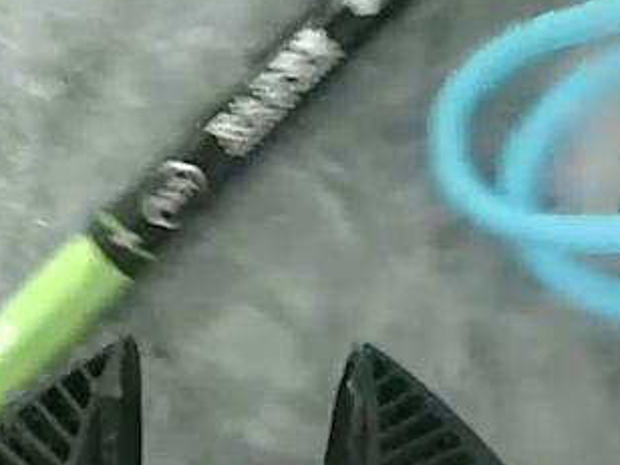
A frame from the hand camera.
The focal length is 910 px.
[INFO] camera range to pixel (562,339) (cm): 15
[INFO] spatial distance pixel (232,377) to pixel (375,449) (cm): 5
[INFO] pixel (375,449) distance to camera (cm): 11
[INFO] pixel (278,208) to pixel (333,55) straight line (cm): 3
[INFO] pixel (278,208) depth from viewpoint (cm): 16
[INFO] pixel (333,55) depth value (cm): 15
[INFO] pixel (232,377) range from camera (cm): 16
